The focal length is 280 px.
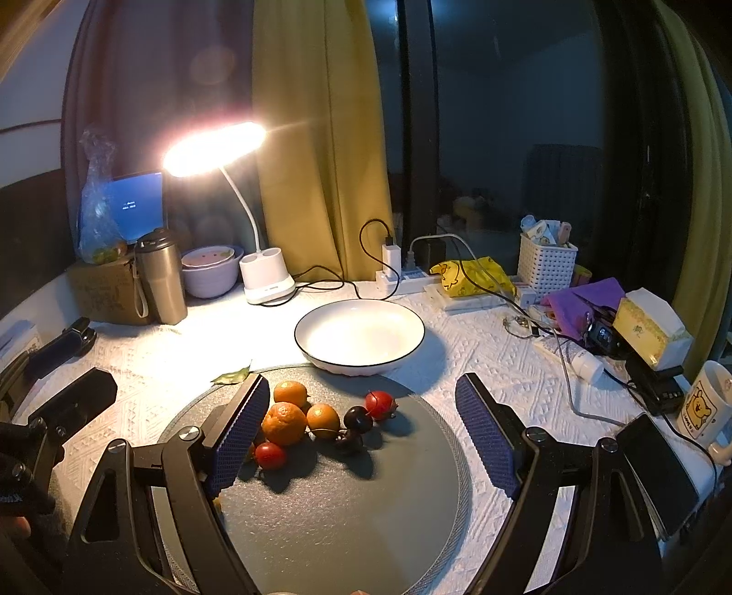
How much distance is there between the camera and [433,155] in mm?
527

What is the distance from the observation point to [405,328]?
41.2 cm

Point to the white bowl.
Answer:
(320, 353)

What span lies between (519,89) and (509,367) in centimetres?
64.3

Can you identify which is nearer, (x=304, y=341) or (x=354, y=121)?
(x=304, y=341)

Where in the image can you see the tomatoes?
(380, 405)

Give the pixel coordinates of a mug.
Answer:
[702,403]

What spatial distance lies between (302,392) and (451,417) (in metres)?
0.161

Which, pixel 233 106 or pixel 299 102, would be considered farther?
pixel 233 106

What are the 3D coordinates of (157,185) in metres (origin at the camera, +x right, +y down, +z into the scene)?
(-0.471, -0.261, 0.482)

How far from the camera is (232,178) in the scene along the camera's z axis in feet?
1.595

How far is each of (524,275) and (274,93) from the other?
1.920 ft

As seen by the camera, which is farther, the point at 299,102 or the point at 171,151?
the point at 299,102

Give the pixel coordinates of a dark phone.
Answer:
[659, 476]

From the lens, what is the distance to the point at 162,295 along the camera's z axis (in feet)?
1.335

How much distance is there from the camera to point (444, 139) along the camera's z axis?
517 millimetres

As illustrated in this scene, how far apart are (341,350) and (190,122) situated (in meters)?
0.568

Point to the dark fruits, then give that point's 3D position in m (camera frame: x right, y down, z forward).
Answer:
(357, 419), at (-0.005, 0.114, 0.251)

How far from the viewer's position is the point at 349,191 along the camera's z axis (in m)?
0.508

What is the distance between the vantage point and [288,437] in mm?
228

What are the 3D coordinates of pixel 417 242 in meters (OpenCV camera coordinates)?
(0.111, -0.114, 0.550)

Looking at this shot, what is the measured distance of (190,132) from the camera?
44.6 centimetres
